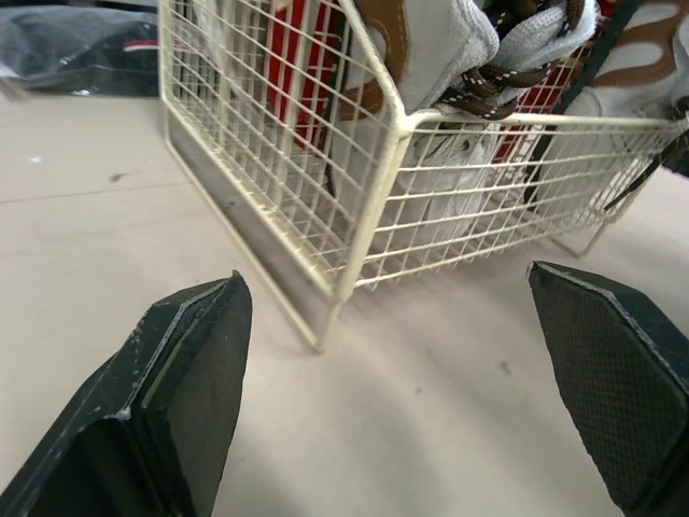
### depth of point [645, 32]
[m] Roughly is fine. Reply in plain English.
The z-distance from the camera to point [645, 32] is 0.23m.

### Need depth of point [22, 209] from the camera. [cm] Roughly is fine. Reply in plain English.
The camera is separated from point [22, 209] by 20cm.

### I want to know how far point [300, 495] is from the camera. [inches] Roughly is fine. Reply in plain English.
Seen from the camera, point [300, 495] lies at a depth of 5in.

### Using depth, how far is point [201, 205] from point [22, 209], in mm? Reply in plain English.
Point [201, 205] and point [22, 209] sit about 86mm from each other.

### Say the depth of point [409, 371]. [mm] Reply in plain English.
The camera is separated from point [409, 371] by 183mm.

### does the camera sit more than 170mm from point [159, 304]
No

